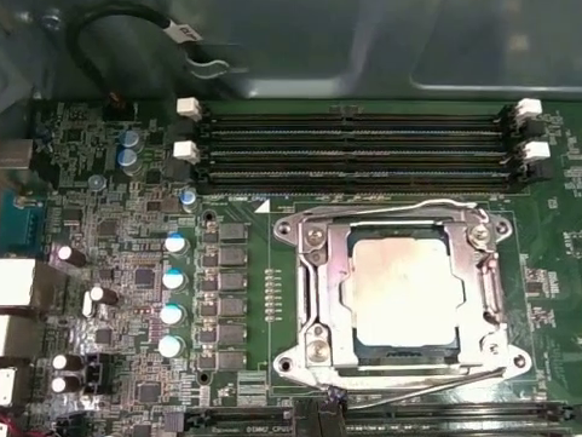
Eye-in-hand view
[INFO] breadth of the cpu (cm): 5.0
